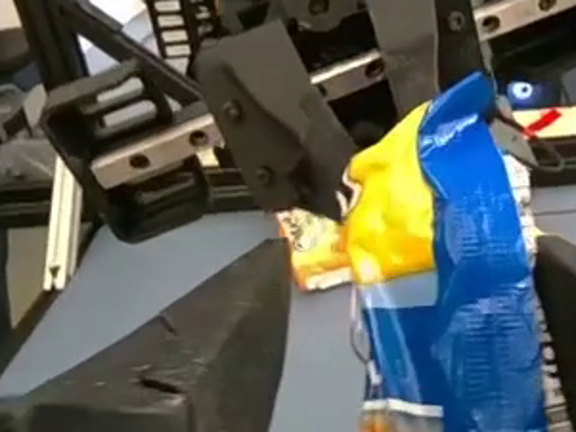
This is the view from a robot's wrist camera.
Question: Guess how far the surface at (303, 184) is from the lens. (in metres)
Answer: 0.188

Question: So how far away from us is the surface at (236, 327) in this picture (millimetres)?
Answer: 76

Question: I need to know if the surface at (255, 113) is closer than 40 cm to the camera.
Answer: Yes.

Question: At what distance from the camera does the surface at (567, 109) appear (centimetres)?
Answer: 70.5

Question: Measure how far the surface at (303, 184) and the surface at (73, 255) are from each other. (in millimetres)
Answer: 478

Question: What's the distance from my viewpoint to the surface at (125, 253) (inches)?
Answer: 24.7

